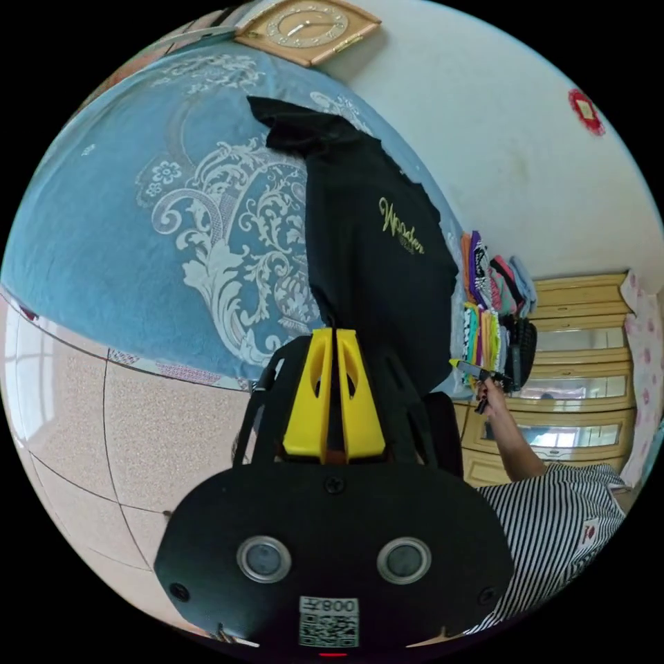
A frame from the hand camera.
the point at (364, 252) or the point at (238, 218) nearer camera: the point at (238, 218)
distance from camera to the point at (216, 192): 0.241 m
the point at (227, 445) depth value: 0.928 m
